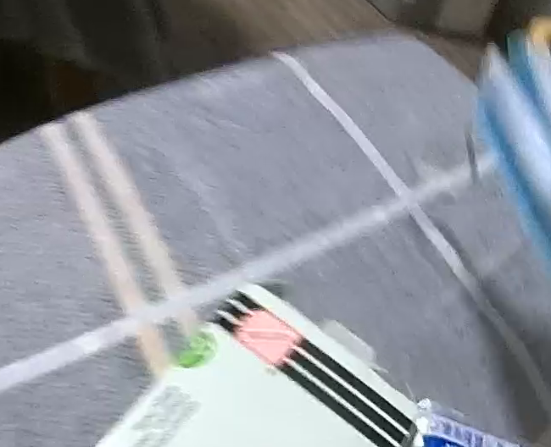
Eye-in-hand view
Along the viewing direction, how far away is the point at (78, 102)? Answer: Estimated at 51.7 cm.
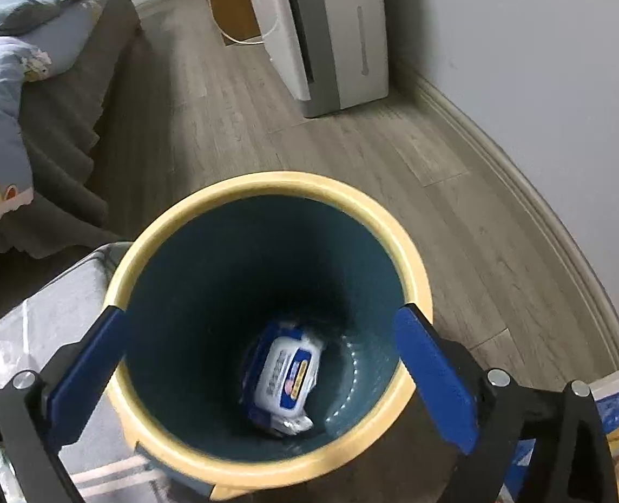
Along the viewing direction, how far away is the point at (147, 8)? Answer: Estimated at 192.8 cm.
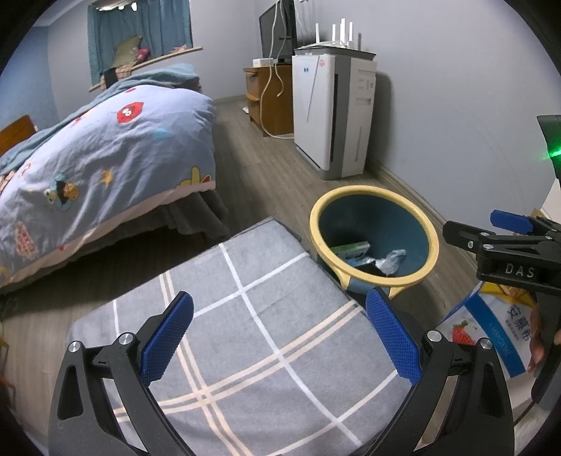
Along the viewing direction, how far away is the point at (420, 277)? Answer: Estimated at 28.8 cm.
